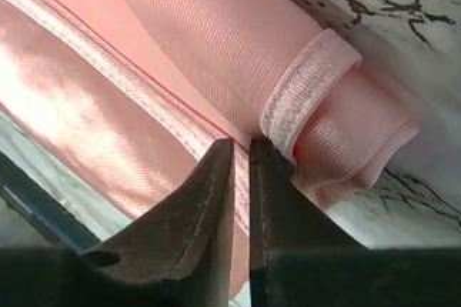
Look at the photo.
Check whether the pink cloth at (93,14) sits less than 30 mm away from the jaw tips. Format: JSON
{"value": false}
